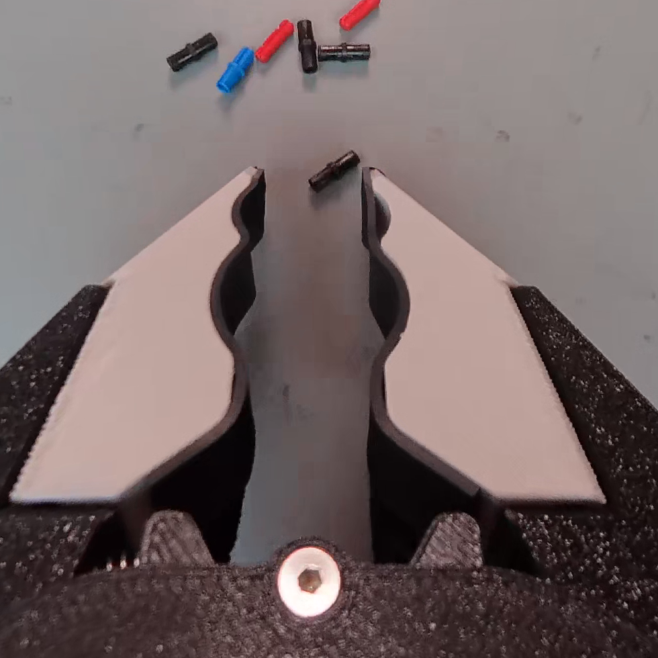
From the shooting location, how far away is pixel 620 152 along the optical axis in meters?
0.162

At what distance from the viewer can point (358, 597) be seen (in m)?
0.056

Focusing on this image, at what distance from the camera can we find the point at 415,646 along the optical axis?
5.3 cm

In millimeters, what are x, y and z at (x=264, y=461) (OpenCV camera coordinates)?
(-18, 33, 156)

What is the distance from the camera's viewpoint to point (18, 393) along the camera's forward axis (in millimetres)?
77

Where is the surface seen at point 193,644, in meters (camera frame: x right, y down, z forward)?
(-0.012, 0.026, 0.053)

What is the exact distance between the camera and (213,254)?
10.2cm

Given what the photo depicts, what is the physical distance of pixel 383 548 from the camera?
0.516ft

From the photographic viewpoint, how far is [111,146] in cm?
15.4

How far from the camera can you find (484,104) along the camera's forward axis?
16.0cm

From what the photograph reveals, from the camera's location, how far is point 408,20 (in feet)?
0.521

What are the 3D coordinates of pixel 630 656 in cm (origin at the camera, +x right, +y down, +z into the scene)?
(2.6, 2.7, 5.3)
